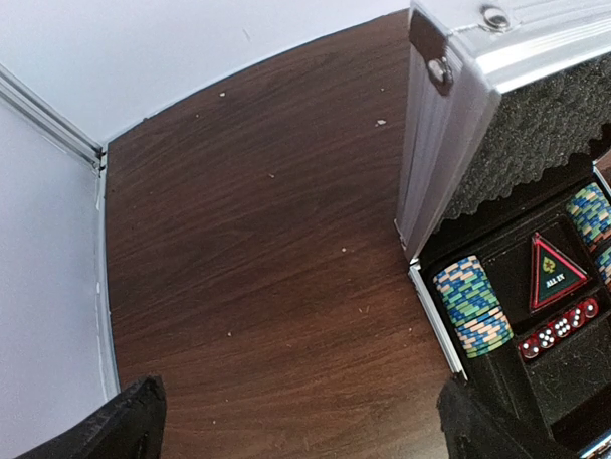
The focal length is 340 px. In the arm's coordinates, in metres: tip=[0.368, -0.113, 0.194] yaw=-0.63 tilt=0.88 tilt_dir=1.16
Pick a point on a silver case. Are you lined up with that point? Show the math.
Silver case: at (490, 66)
Spot straight below the gripper: (360, 379)
Gap right in the image ≈ 0.055 m
Gap up in the image ≈ 0.060 m
Image right, in the arm's axes = (cos(yaw), sin(yaw)) = (cos(-0.63), sin(-0.63)) = (0.808, -0.589)
Image up, in the arm's axes = (-sin(yaw), cos(yaw)) = (0.589, 0.808)
Move = gap right × image right + gap up × image up = 0.055 × (0.808, -0.589) + 0.060 × (0.589, 0.808) = (0.080, 0.016) m
Target = tip + move = (0.368, -0.113) + (0.080, 0.016) = (0.448, -0.097) m
Length of the move = √(0.080² + 0.016²) = 0.082 m
Lined up (within 0.02 m)? 0.082 ≥ 0.02, so no
